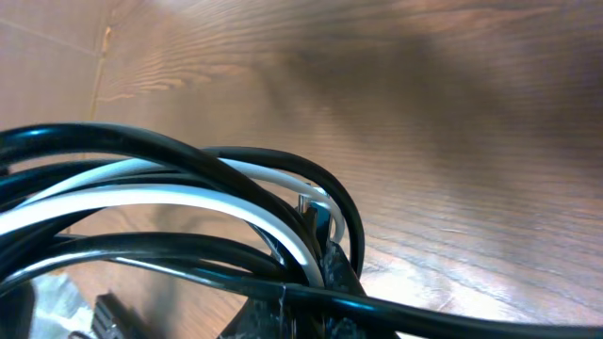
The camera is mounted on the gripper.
### What is the depth value of pixel (414, 257)? No need to be exact.
The camera is 210mm from pixel (414, 257).

### I'd like the distance from the camera to pixel (555, 133). No need to be exact.
About 168mm from the camera.

### What's the as-the-crow-flies distance from pixel (460, 64) to pixel (555, 133)? No need to be exact.
Approximately 72mm.

### distance from camera to pixel (469, 268)? No need to be exact.
About 187mm from the camera.

### Pick the nearer of pixel (548, 25) and pixel (185, 95).
Pretty sure it's pixel (548, 25).

### Estimate the distance from the camera to pixel (543, 116). No need to be exact.
I'd say 173mm.

### Work out how far pixel (460, 64) is from the camera's viewpoint. No need to be exact.
207mm.

### Pixel (548, 25) is how far from pixel (414, 257)? No need to be exact.
It comes to 163mm.

